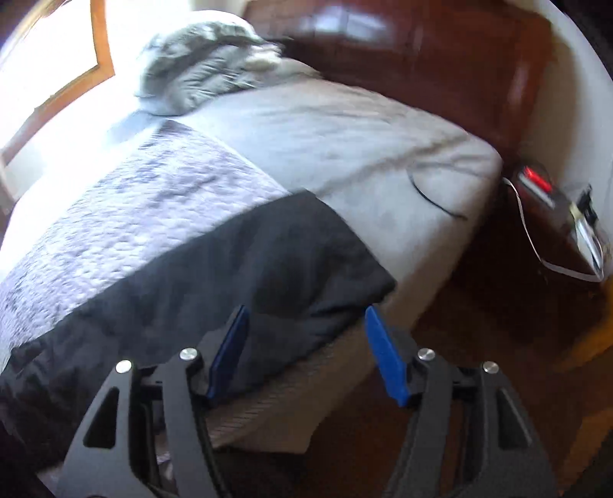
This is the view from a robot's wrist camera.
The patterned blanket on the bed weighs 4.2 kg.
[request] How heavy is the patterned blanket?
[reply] The patterned blanket weighs 4.2 kg.
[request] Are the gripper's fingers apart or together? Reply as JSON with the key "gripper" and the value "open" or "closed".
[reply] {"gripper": "open"}
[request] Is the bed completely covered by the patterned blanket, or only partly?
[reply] Only partly covered
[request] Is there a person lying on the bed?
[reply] No, nobody is there.
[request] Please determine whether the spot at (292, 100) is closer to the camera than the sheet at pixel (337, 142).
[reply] No.
